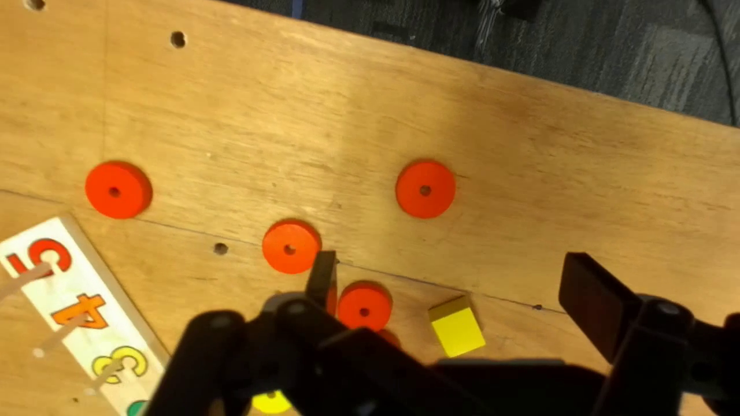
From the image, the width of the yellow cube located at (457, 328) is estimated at 2.9 centimetres.
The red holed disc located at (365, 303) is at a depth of 28.4 centimetres.
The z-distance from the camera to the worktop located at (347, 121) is 25.5 centimetres.
